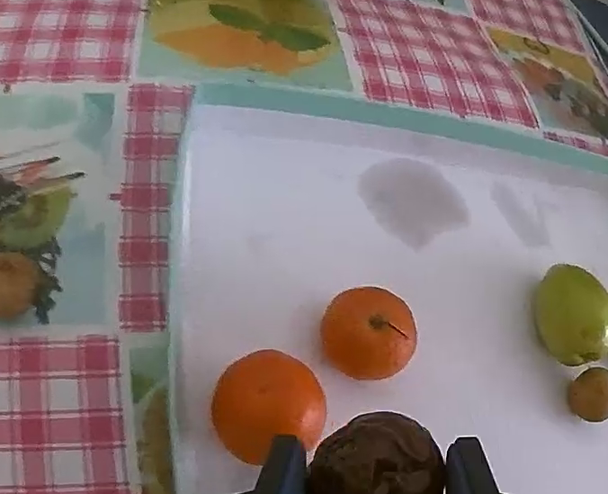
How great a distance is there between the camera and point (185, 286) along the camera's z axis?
8.49 inches

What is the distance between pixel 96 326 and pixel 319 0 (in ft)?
0.81

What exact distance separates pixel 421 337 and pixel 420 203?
7.1cm

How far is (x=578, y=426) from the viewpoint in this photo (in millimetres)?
235

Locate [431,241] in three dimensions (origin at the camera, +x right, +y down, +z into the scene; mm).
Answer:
(61, -3, 261)

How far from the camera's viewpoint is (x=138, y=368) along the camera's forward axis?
19.9cm

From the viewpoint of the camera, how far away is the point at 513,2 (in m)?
0.43

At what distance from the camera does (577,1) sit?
1.588 ft

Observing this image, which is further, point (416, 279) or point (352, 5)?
point (352, 5)

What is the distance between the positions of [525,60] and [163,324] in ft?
1.07

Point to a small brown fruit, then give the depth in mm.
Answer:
[3,284], 177 mm

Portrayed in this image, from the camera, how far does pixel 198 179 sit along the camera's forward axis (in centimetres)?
24.0

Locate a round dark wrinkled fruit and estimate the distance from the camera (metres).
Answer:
(374, 482), 0.099 metres

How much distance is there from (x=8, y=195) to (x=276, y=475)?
0.608 feet

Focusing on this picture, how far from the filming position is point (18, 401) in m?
0.18

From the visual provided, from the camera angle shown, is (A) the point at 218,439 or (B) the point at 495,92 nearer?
(A) the point at 218,439

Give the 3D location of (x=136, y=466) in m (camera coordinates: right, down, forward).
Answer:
(-0.062, 0.077, 0.181)

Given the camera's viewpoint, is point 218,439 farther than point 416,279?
No

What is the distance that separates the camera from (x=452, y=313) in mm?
245
